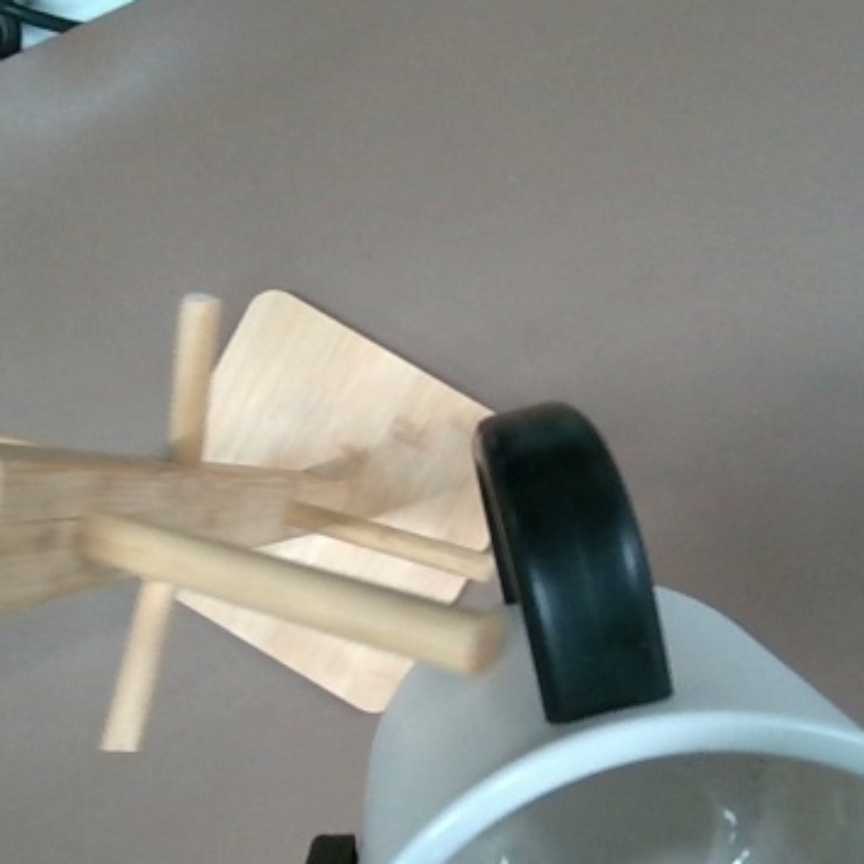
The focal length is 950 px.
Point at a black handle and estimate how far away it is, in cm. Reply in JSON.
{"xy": [556, 502], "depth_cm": 12.0}
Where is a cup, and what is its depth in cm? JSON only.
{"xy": [719, 843], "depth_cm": 20.3}
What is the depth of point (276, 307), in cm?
46.0
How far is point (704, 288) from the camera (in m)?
0.455
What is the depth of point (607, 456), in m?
0.122
